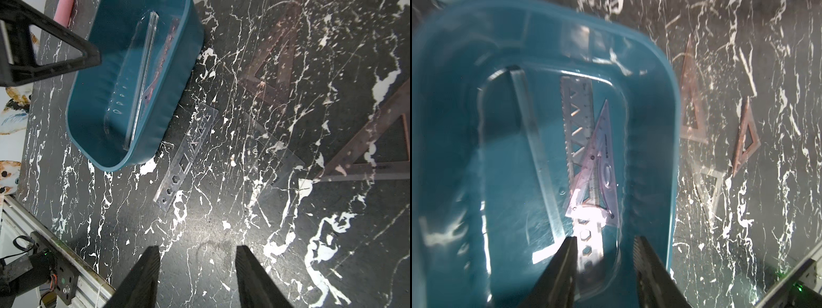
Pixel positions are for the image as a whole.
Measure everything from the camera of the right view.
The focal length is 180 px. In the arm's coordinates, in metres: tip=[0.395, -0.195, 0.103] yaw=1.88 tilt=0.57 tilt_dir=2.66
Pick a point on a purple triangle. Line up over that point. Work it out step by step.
Purple triangle: at (605, 155)
Where the gripper would land: (569, 192)
Error right in the image: about 0.038 m
Error up in the image: about 0.033 m
Image right, in the arm's axes = (cos(yaw), sin(yaw)) = (cos(1.88), sin(1.88)) = (-0.304, 0.953)
Image up, in the arm's axes = (-sin(yaw), cos(yaw)) = (-0.953, -0.304)
Move = error right * image right + error up * image up = 0.038 * (-0.304, 0.953) + 0.033 * (-0.953, -0.304) = (-0.043, 0.026) m
New position = tip + move = (0.395, -0.195) + (-0.043, 0.026) = (0.352, -0.169) m
Distance to move = sqrt((-0.043)^2 + 0.026^2) = 0.050 m
Lined up to begin with (within 0.02 m)? 0.050 >= 0.02, so no
